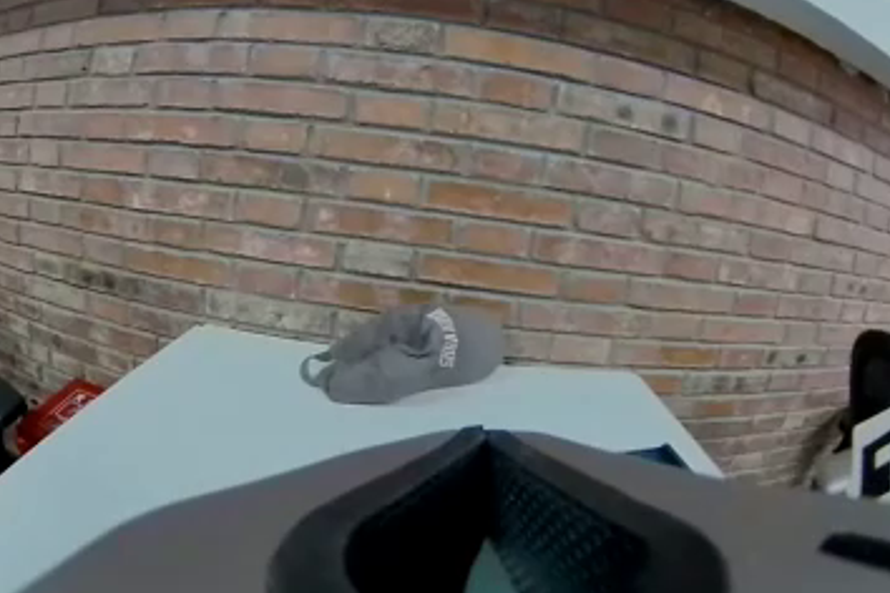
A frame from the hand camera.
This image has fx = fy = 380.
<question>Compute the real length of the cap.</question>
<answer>0.287 m, roughly.</answer>
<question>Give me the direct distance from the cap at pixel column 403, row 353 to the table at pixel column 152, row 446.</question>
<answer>0.315 m or so.</answer>
